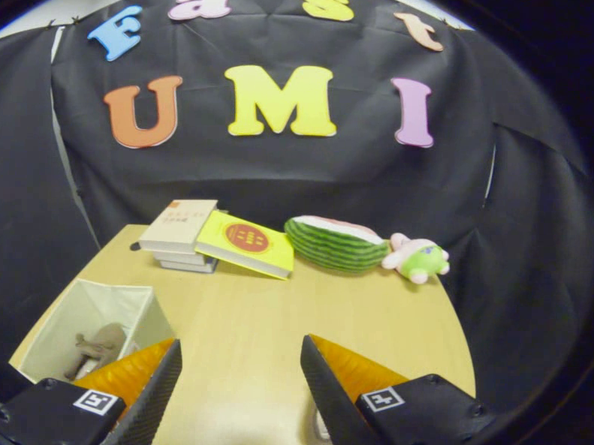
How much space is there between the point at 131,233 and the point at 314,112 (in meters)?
0.878

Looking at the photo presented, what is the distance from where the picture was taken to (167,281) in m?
0.599

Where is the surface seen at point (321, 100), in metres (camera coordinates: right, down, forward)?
(0.110, -0.480, 0.750)

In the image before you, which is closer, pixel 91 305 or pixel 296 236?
pixel 91 305

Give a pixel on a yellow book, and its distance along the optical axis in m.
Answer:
[246, 245], 0.654 m

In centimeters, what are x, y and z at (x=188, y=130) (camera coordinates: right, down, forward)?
(-36.3, -39.0, 76.4)

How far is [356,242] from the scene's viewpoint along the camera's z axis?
63.7 centimetres

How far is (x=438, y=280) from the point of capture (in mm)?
690

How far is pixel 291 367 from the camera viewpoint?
400mm

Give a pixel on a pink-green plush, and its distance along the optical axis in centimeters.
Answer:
[417, 258], 63.8 centimeters

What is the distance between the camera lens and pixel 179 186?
2.826 ft

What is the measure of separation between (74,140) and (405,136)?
1.344 metres

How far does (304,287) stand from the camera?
0.631 m

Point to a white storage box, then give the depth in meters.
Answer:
(92, 329), 0.340 meters

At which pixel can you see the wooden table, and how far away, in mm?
(261, 331), 481 mm

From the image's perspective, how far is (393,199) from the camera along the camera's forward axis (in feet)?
3.087

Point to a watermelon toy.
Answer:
(336, 242)

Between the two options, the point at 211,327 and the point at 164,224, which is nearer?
the point at 211,327

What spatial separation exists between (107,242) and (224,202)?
2.217ft

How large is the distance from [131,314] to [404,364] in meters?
0.589

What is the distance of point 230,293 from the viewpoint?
23.05 inches

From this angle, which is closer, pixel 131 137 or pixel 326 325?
pixel 326 325
